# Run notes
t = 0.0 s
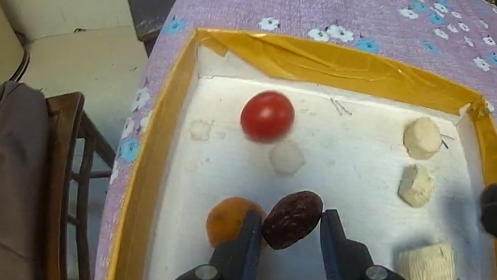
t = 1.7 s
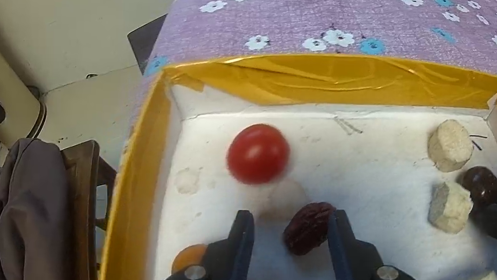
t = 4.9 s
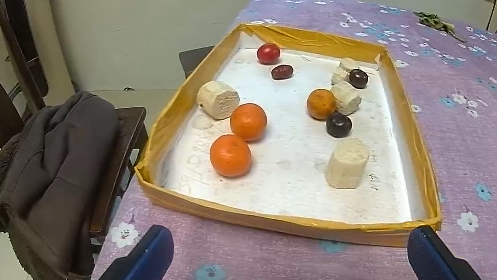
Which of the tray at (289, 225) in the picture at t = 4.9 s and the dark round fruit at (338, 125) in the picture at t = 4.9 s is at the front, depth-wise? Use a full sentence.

Between the tray at (289, 225) in the picture at t = 4.9 s and the dark round fruit at (338, 125) in the picture at t = 4.9 s, the one more in the foreground is the tray.

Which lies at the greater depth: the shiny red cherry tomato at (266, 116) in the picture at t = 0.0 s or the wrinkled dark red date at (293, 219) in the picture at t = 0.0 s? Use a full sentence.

Comparing the shiny red cherry tomato at (266, 116) in the picture at t = 0.0 s with the wrinkled dark red date at (293, 219) in the picture at t = 0.0 s, the object at greater depth is the shiny red cherry tomato.

